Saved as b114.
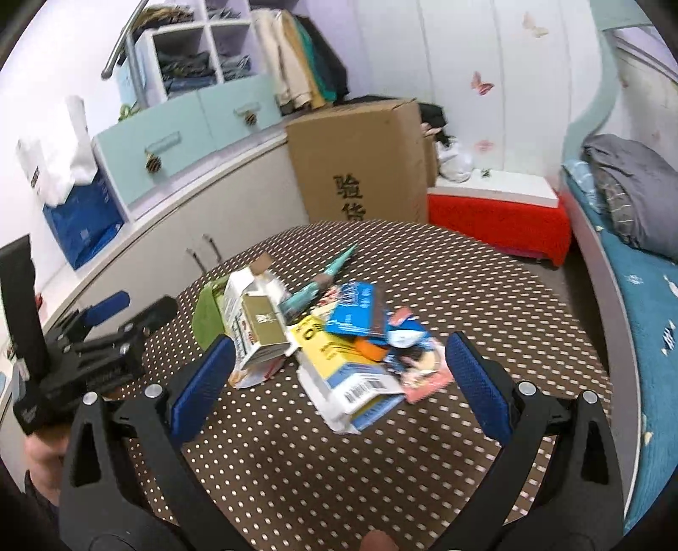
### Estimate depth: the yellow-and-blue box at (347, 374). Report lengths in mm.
167 mm

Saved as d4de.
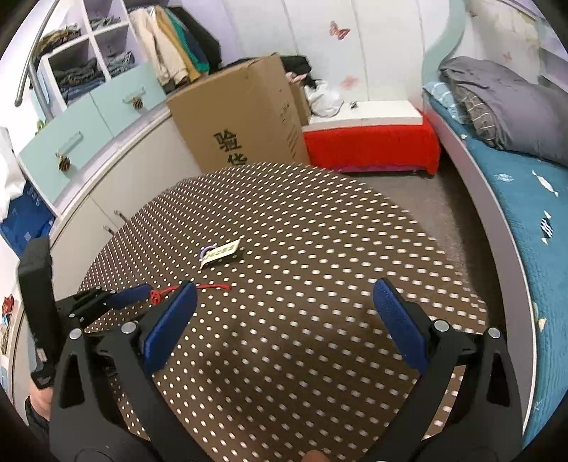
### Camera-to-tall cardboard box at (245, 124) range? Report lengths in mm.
785 mm

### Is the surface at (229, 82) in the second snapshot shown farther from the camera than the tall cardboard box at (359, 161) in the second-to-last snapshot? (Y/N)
N

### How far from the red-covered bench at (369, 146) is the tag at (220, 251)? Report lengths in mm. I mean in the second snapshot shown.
1113 mm

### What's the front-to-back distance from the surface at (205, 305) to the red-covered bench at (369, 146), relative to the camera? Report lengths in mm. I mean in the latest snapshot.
906 mm

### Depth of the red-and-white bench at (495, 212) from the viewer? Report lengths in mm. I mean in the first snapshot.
1063 mm

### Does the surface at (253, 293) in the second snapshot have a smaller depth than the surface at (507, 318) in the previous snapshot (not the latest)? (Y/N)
Y

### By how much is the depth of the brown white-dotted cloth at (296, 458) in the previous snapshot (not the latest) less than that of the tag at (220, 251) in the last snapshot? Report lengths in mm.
53 mm

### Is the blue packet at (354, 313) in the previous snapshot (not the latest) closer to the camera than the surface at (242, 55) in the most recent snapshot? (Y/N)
Y

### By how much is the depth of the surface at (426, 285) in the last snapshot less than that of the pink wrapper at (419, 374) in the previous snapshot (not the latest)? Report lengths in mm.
43 mm

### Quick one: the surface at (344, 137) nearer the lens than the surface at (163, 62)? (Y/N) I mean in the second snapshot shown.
N

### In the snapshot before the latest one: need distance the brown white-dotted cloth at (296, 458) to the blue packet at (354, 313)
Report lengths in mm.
131 mm

